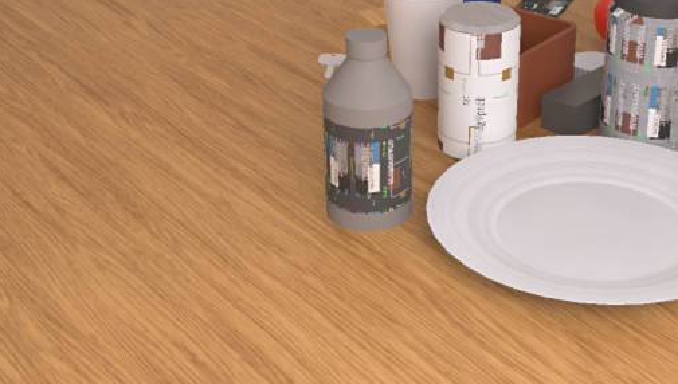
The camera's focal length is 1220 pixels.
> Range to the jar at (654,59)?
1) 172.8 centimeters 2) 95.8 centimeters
2
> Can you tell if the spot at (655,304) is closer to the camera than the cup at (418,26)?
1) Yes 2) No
1
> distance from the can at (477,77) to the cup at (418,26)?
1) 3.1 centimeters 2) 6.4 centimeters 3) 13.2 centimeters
3
